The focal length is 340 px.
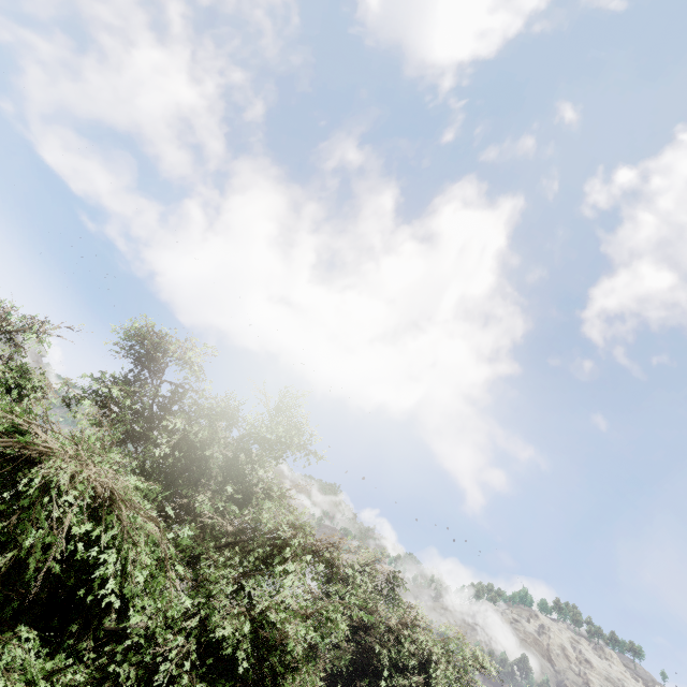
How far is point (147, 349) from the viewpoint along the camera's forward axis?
4992 millimetres

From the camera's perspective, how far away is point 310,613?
160 inches

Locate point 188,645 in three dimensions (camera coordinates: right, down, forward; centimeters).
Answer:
(-151, 294, 334)

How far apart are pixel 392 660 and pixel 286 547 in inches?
271

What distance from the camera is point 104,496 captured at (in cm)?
252

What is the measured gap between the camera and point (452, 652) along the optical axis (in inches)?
327

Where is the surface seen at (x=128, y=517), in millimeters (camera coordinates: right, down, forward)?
(-1473, 1194, 2352)

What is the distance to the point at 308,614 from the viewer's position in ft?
14.4

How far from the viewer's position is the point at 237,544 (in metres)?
5.01

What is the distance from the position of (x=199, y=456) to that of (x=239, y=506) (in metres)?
1.73

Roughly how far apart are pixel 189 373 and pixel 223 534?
7.90 feet

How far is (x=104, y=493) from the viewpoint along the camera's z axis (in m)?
2.54

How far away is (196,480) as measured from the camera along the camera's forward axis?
5.33 metres

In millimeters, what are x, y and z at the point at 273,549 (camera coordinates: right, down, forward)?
(-962, 2812, 4699)

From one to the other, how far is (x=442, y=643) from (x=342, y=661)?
8.92 ft

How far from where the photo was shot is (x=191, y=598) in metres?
3.82
